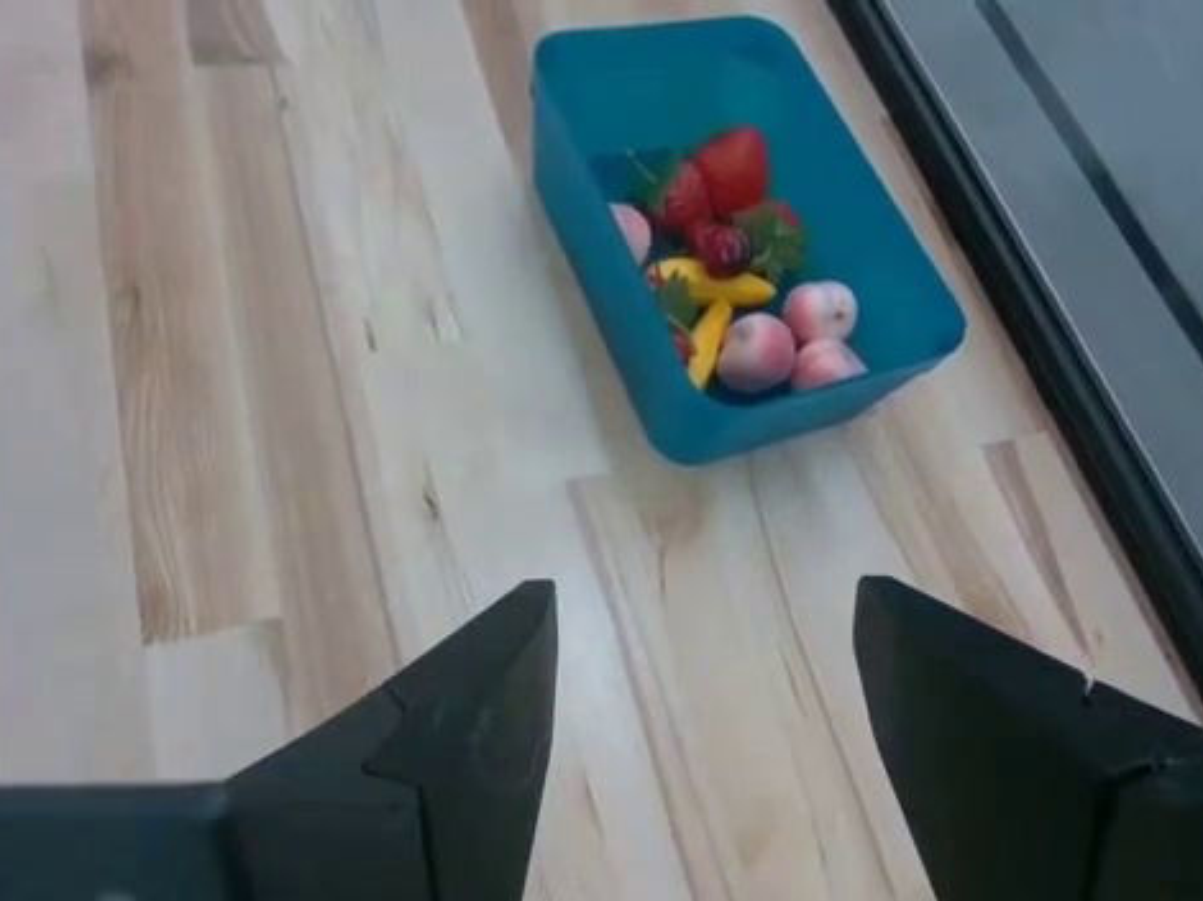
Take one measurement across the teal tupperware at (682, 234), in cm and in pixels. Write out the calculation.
Physical span: about 13.4 cm
Edges: (579, 282), (860, 152)
Span in pixels = sqrt((860 - 579)^2 + (282 - 152)^2) = 310 px
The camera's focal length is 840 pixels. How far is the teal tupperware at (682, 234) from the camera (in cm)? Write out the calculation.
Distance from the camera = focal length * physical span / span in pixels = 840 * 13.4 / 310 = 36.3 cm
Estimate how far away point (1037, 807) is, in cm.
6.7
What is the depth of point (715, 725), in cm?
30.6
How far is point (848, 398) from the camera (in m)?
0.326
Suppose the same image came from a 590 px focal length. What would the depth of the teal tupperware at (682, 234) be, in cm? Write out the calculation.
Distance from the camera = focal length * physical span / span in pixels = 590 * 13.4 / 310 = 25.5 cm
